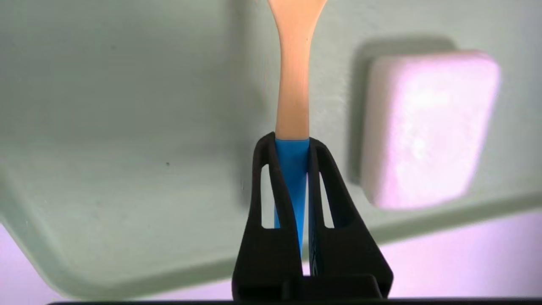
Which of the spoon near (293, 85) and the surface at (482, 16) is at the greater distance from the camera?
surface at (482, 16)
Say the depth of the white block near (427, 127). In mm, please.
141
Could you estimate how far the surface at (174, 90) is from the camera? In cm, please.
14.1
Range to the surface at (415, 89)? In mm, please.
131
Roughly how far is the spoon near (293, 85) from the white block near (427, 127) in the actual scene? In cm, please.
7.6
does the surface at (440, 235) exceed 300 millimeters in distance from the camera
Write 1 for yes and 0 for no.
0
